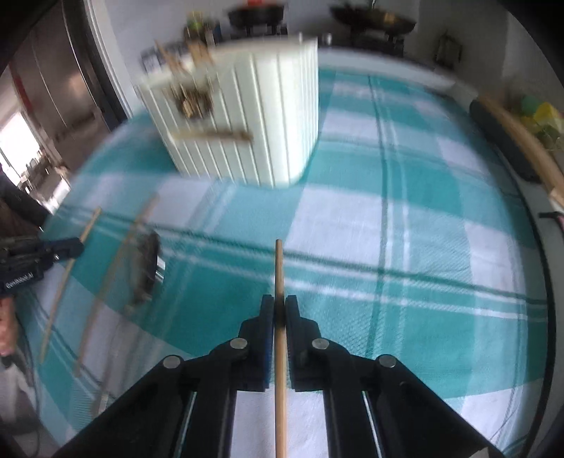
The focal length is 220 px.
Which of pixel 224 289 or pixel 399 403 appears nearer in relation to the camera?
pixel 399 403

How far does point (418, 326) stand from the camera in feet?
0.418

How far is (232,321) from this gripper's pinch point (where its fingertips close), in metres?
0.043

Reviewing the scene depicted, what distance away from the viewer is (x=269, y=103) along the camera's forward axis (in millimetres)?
131

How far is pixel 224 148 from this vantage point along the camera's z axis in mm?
181

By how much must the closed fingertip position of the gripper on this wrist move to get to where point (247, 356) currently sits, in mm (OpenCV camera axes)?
(-13, 7, -55)

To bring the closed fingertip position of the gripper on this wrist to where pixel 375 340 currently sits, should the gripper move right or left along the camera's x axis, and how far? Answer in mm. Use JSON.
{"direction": "right", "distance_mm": 66}

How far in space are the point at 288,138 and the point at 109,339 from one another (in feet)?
0.794

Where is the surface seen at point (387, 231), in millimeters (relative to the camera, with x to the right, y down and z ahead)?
(95, -11, 171)

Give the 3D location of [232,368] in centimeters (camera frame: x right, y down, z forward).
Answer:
(-1.6, 4.5, 6.8)

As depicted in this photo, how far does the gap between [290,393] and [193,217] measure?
0.573 feet

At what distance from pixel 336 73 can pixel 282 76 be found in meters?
0.425

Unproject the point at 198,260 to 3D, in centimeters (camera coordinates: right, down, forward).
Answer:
(-6.7, 1.5, 17.5)

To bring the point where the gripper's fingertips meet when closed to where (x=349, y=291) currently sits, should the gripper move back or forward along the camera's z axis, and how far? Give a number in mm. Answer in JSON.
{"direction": "forward", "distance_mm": 20}

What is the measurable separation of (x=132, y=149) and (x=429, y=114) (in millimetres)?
566

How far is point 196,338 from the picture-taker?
0.464ft

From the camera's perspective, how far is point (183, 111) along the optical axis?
0.490 feet

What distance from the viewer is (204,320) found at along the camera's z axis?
149mm

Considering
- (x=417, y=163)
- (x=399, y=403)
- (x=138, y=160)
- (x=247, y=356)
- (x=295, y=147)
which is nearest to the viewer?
(x=399, y=403)

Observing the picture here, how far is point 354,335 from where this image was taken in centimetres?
13.3

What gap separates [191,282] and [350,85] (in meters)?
0.470

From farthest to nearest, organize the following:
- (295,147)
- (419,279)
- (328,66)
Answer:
1. (328,66)
2. (295,147)
3. (419,279)

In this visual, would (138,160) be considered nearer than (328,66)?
Yes

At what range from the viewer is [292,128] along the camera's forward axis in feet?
0.518

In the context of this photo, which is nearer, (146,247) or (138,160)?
(146,247)

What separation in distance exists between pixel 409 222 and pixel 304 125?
13.0 centimetres

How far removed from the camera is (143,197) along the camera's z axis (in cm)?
22.7
